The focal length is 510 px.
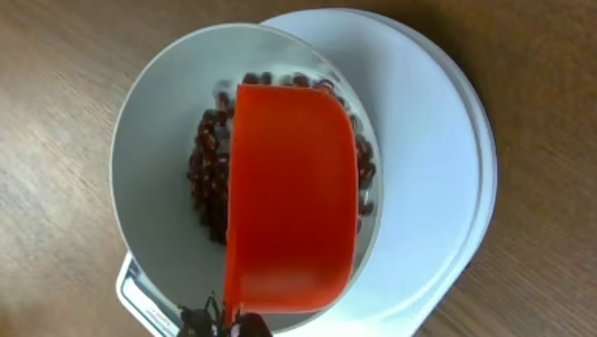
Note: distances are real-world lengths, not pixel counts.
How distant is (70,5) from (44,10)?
2.8cm

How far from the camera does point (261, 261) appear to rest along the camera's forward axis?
10.7cm

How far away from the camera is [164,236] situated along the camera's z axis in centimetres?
23.0

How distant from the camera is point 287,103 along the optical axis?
12.1cm

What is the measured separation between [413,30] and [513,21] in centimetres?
4.4

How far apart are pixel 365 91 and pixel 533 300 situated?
0.119 meters

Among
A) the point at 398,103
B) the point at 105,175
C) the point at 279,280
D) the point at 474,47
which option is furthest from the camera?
the point at 105,175

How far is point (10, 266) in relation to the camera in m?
0.377

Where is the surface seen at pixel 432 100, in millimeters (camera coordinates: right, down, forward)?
(52, -27, 207)

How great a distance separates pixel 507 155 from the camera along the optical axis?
237 mm

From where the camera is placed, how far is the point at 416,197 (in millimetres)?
212

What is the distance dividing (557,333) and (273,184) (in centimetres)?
18.3

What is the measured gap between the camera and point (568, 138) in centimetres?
22.7

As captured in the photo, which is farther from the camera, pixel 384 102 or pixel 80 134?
pixel 80 134

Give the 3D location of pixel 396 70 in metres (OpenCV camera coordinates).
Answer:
(0.039, -0.040, 0.211)

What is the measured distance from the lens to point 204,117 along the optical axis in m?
0.241

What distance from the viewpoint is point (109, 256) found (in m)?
0.334

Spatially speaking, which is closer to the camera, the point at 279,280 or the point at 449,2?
the point at 279,280

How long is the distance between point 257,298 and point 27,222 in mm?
323

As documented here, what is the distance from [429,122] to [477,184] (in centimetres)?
3.0

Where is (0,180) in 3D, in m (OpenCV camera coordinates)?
(-0.236, 0.010, 0.374)

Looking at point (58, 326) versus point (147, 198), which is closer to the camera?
point (147, 198)

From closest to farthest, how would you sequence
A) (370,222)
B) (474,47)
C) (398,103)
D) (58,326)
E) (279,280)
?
(279,280) → (370,222) → (398,103) → (474,47) → (58,326)
